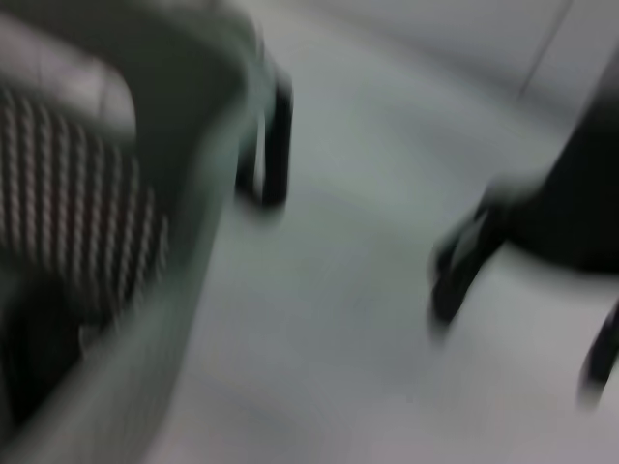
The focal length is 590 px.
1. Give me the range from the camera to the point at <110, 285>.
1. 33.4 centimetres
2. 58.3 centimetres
1. 33.4 centimetres
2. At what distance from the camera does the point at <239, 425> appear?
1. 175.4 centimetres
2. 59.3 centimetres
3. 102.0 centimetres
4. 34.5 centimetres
4. 34.5 centimetres
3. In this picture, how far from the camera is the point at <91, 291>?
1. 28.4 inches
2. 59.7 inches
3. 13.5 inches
3. 13.5 inches
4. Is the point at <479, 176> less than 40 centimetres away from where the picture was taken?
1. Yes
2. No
2. No
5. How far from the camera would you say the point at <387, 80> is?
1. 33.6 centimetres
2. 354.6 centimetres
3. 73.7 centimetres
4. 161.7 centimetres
3. 73.7 centimetres
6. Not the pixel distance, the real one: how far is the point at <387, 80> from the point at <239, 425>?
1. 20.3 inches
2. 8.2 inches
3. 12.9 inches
1. 20.3 inches
